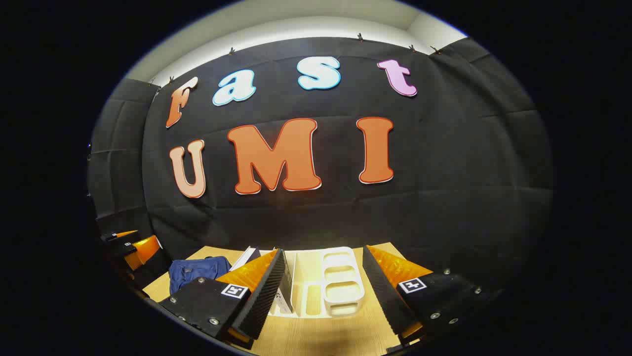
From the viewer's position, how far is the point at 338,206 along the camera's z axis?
0.646 meters

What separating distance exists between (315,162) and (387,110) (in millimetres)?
429

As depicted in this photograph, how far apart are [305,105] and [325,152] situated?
8.93 inches

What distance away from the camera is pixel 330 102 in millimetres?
559

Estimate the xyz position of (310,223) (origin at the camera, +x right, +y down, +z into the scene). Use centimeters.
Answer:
(-2.4, 20.2, 65.8)

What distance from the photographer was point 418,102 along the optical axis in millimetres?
594

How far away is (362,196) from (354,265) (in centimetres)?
34.5

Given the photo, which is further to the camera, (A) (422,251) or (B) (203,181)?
(A) (422,251)

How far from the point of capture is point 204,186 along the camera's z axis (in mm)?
595

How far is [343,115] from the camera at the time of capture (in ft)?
1.884

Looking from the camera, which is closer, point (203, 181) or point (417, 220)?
point (203, 181)

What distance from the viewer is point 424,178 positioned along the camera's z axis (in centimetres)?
65.3

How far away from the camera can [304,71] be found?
52.1cm

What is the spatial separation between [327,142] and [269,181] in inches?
10.94

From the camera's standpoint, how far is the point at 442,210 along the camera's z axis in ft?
2.157

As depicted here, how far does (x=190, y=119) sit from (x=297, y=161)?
57.7cm

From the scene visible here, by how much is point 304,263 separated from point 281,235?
0.229 metres

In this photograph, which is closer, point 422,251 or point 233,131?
point 233,131

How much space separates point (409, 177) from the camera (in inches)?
25.68

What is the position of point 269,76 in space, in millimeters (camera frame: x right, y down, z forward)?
(-199, -505, 508)

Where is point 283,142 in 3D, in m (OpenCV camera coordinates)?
(-0.124, -0.168, 0.567)
